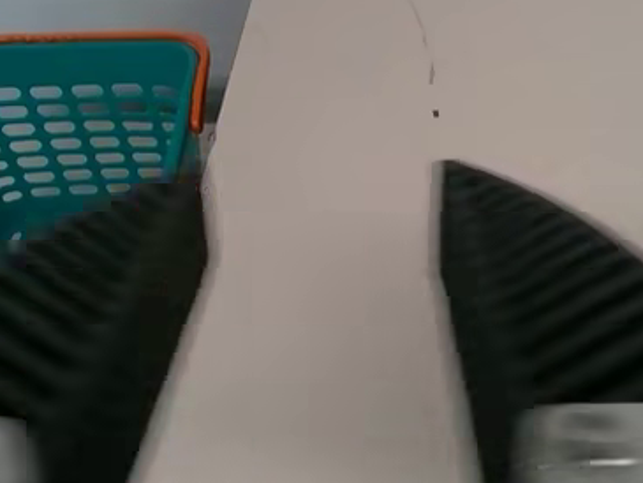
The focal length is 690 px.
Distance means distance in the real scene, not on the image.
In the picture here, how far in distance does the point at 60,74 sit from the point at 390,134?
1.031 ft

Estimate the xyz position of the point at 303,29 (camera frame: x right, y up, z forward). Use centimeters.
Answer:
(-1.2, 14.1, 44.8)

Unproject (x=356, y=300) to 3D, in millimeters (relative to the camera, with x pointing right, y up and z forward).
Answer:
(17, -27, 329)

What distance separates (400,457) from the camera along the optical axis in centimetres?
28.7

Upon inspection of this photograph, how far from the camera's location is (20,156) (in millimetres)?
616

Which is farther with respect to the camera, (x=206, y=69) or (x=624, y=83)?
(x=206, y=69)

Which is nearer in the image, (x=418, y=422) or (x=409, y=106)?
(x=418, y=422)

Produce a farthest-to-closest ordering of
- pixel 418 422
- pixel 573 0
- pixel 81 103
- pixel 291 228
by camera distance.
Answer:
1. pixel 81 103
2. pixel 573 0
3. pixel 291 228
4. pixel 418 422

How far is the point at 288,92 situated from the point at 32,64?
0.261 m

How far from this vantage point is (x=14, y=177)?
0.633 metres

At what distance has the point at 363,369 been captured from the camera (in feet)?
1.016

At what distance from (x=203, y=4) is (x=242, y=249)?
412 mm

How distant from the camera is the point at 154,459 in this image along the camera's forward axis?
29.3 centimetres

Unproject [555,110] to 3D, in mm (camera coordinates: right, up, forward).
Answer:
(139, 77, 393)

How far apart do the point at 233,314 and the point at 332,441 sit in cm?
7.5

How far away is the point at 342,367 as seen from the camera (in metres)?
0.311

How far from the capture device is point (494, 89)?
405mm

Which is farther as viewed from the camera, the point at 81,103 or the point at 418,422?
the point at 81,103

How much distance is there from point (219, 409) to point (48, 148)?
40.0cm

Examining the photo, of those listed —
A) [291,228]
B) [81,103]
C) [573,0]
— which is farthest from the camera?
[81,103]

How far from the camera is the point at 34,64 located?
55.5 cm

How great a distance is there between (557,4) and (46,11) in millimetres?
513

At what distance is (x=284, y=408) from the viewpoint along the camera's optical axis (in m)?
0.302
